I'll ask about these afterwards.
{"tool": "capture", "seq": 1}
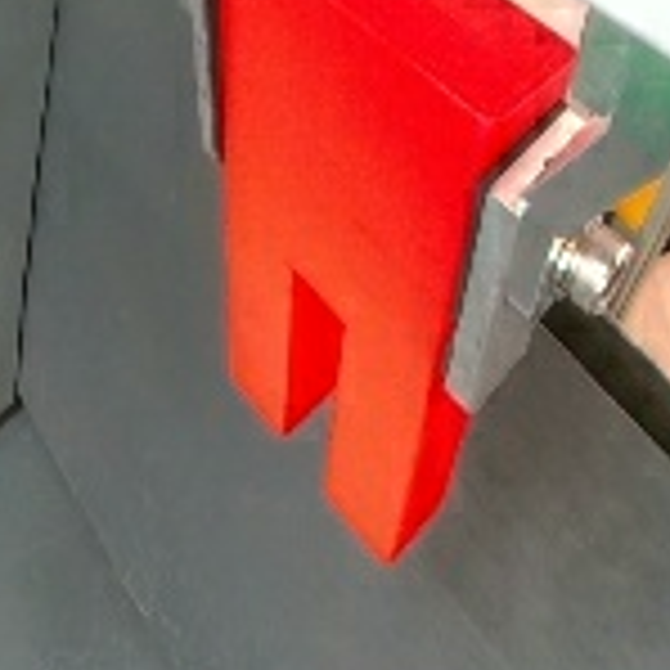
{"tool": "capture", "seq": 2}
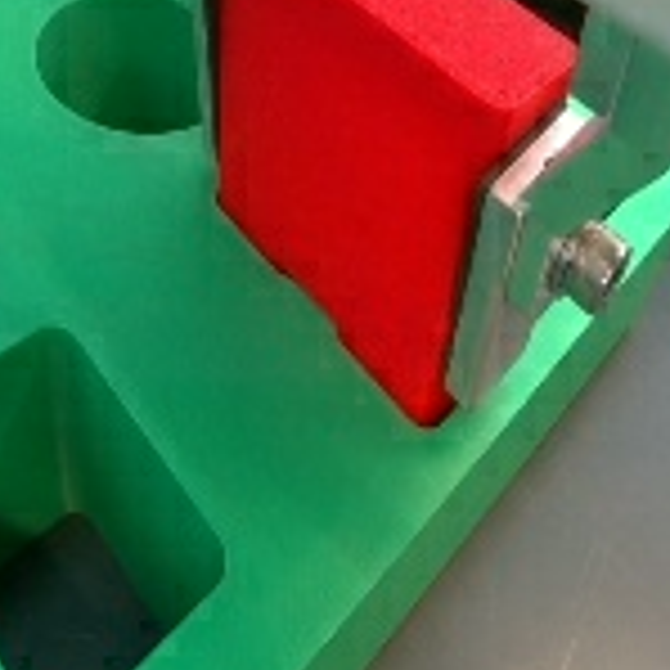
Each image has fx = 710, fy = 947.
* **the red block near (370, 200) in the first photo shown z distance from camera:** 0.128 metres
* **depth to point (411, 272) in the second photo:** 0.125 metres
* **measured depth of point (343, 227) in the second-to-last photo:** 0.136 metres
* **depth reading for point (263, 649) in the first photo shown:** 0.306 metres
